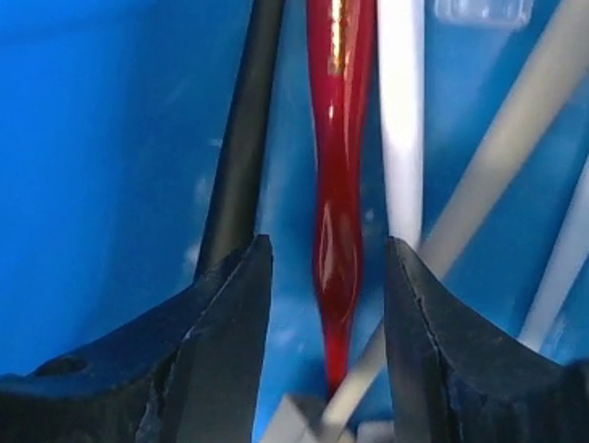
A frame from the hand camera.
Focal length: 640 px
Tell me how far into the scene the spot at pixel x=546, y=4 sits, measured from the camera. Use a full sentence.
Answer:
The spot at pixel x=546, y=4 is at a depth of 14.0cm.
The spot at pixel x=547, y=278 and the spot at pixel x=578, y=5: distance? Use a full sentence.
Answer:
Taking depth into account, the spot at pixel x=547, y=278 and the spot at pixel x=578, y=5 are 7.0cm apart.
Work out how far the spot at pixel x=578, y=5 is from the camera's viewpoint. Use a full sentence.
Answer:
The spot at pixel x=578, y=5 appears at a camera distance of 13.4cm.
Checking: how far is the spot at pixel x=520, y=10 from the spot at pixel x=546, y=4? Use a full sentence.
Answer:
The 3D distance between the spot at pixel x=520, y=10 and the spot at pixel x=546, y=4 comes to 0.9cm.
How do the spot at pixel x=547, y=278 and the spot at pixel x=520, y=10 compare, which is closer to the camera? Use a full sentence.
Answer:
From the camera's viewpoint, the closer of the spot at pixel x=547, y=278 and the spot at pixel x=520, y=10 is the spot at pixel x=520, y=10.
